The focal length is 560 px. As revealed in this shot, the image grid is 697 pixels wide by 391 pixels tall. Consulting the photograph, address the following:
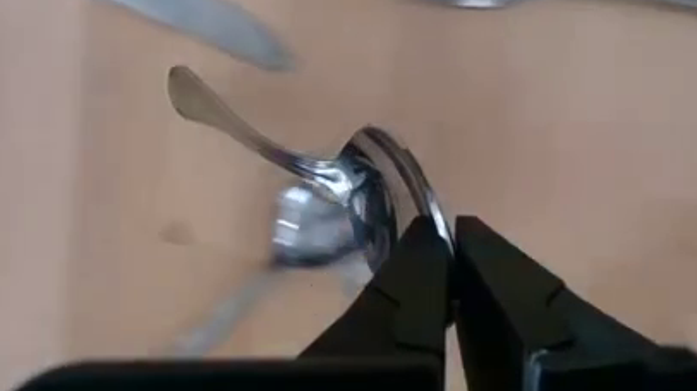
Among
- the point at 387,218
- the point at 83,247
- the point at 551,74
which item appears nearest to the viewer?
the point at 551,74

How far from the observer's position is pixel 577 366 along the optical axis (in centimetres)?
5.4

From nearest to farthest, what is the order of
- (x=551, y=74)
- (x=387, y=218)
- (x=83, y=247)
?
(x=551, y=74) → (x=387, y=218) → (x=83, y=247)

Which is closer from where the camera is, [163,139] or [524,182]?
[524,182]

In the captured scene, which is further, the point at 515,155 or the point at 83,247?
the point at 83,247

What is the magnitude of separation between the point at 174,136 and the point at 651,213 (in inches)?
8.24

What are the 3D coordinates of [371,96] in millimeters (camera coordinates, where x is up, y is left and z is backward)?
(42, -10, -236)

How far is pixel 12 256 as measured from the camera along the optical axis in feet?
0.926

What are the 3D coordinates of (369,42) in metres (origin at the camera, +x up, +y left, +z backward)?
(0.065, -0.009, -0.232)

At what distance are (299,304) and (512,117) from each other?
0.411 feet

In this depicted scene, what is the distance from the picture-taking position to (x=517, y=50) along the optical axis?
0.221 m

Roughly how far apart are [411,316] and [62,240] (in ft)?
0.827

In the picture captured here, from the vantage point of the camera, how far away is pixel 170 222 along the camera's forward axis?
10.37 inches

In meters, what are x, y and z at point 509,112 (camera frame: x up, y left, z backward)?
(0.035, -0.067, -0.226)

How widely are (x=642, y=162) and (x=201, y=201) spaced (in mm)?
192

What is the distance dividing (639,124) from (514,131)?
5.1 cm

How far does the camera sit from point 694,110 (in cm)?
21.2

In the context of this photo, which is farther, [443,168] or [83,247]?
[83,247]

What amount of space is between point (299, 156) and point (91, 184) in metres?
0.100

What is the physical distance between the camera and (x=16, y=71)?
266 mm

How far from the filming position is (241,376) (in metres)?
0.037

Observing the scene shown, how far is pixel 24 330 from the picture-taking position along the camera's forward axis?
0.288 m

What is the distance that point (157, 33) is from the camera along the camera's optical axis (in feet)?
0.818
